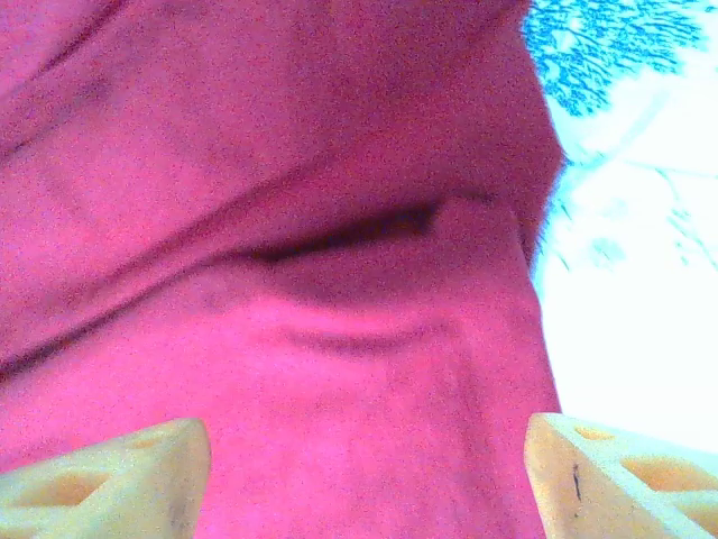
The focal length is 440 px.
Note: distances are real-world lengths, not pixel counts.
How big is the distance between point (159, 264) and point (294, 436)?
8.2 centimetres

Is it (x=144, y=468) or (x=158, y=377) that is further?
(x=158, y=377)

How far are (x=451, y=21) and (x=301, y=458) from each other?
0.512 ft

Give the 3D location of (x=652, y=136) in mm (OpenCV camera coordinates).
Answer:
(83, -38, 125)

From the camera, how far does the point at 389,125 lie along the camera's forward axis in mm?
140

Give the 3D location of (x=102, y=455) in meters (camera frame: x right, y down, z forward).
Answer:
(-0.044, 0.032, 0.074)

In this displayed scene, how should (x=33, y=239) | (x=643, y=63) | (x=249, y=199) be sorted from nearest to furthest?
1. (x=643, y=63)
2. (x=249, y=199)
3. (x=33, y=239)

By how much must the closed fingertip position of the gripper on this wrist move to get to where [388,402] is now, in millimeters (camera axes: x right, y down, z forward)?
(8, 10, 58)

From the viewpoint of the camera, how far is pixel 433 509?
15.1 centimetres

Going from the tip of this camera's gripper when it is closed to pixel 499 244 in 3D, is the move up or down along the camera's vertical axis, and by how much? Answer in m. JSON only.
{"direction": "up", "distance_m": 0.043}

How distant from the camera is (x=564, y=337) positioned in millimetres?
137

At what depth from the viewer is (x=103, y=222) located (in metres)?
0.167

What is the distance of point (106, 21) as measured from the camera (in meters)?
0.159

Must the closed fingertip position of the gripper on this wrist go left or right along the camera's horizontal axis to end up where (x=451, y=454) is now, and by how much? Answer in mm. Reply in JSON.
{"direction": "right", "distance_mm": 29}

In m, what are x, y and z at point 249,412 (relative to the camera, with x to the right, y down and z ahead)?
(-0.042, 0.053, 0.163)

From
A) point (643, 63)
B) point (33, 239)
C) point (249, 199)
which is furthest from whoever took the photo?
point (33, 239)

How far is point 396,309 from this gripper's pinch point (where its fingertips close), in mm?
55

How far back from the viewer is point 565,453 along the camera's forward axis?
7.7cm

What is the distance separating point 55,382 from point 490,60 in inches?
8.10

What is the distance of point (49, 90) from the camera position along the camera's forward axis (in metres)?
0.167

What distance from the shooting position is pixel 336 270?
0.149m

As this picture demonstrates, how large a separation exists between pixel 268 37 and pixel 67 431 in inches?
6.97

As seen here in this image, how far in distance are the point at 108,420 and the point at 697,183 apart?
8.83 inches

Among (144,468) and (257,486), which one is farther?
(257,486)

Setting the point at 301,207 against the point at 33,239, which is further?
the point at 33,239

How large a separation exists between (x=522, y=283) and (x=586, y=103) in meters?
0.056

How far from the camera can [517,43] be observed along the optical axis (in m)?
0.130
